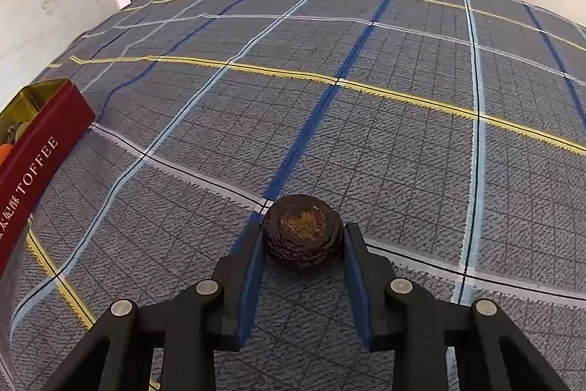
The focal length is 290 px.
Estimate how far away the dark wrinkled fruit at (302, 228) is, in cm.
12.0
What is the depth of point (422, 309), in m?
0.063
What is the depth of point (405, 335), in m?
0.056
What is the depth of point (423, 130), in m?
0.166
